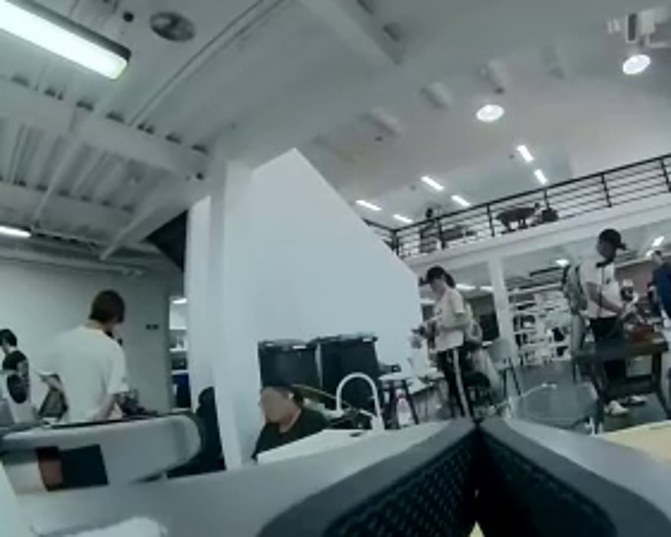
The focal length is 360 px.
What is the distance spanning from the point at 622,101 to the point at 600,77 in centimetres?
70.7

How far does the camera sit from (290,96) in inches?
92.32

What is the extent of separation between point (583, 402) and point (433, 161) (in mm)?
6049

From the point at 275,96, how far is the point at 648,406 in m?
3.66

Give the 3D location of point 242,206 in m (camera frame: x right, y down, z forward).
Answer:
(-0.688, -0.441, 2.786)

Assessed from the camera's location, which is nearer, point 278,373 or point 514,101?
point 278,373

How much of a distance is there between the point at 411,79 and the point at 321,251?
8.796 ft

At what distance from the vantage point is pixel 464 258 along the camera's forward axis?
6.86 m

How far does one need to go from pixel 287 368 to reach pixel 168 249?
2.29 metres

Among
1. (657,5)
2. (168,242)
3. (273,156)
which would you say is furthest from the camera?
(168,242)

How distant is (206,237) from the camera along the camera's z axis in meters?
3.44

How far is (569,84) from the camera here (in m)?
5.70

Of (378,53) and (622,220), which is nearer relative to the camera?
(378,53)

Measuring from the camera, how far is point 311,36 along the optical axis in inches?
71.99

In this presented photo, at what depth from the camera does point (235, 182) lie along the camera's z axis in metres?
2.77

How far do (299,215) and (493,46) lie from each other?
9.714 feet

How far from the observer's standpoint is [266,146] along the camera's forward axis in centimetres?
258.8

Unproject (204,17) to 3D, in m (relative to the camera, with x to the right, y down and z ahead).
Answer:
(-0.754, -1.214, 1.704)

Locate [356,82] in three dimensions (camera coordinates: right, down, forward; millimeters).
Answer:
(68, -1070, 2009)

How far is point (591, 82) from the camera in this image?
5407mm

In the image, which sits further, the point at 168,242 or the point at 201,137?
the point at 168,242

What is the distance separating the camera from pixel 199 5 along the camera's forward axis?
1.62 m

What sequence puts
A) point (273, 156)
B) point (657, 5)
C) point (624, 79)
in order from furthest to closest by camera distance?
point (624, 79) > point (273, 156) > point (657, 5)
